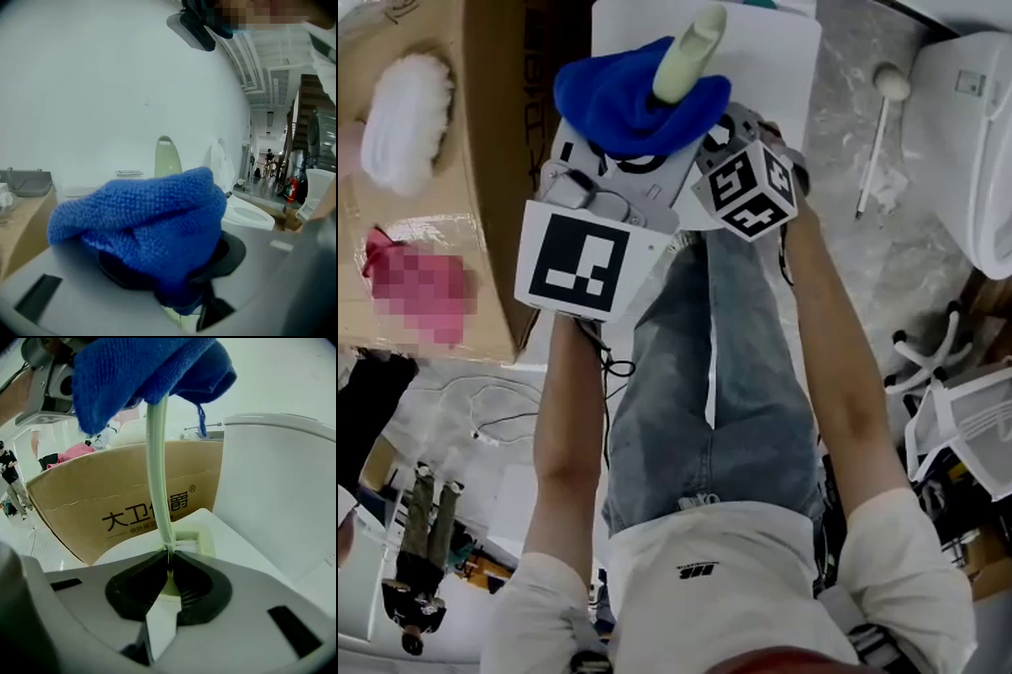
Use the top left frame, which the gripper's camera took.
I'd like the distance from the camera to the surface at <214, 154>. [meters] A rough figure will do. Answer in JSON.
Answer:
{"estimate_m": 0.79}
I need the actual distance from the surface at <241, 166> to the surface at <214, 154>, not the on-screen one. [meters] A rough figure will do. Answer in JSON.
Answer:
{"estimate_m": 1.67}
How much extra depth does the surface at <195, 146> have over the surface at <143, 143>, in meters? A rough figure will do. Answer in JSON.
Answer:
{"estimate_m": 0.26}
